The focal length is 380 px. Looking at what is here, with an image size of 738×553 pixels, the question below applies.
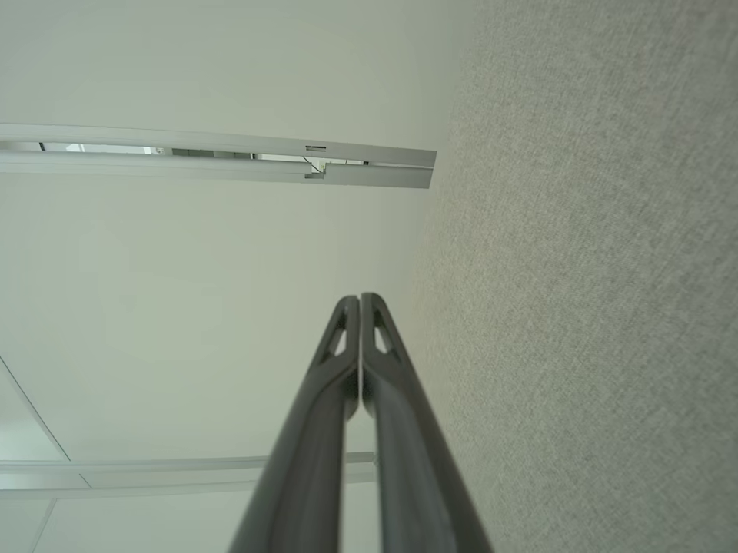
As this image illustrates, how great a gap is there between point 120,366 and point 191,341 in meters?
0.22

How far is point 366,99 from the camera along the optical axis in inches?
25.13

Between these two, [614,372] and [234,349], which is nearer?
[614,372]

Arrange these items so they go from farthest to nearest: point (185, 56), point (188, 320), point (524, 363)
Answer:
point (188, 320) > point (185, 56) > point (524, 363)

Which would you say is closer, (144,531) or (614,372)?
(614,372)

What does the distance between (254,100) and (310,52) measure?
120 millimetres

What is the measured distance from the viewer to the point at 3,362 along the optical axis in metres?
0.88

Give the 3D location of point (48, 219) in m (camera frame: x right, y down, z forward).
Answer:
(-0.628, -0.113, 0.694)

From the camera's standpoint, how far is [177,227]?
0.74 meters

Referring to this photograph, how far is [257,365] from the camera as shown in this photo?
981 mm

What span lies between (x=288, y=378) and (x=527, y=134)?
0.92 metres

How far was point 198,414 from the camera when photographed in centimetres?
106.6

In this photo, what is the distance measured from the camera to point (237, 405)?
1063 mm

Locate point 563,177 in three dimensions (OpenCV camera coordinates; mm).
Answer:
(100, -51, 201)

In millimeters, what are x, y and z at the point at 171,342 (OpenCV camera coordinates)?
(-487, 162, 904)

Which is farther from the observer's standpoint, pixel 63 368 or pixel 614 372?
pixel 63 368

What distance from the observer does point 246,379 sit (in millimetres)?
1004

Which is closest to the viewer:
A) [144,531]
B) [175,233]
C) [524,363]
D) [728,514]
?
[728,514]

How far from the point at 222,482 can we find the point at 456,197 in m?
1.24

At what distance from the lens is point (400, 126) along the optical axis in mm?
671

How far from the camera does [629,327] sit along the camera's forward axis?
16.1cm

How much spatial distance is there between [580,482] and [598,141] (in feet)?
0.53

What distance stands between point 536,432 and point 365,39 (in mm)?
597
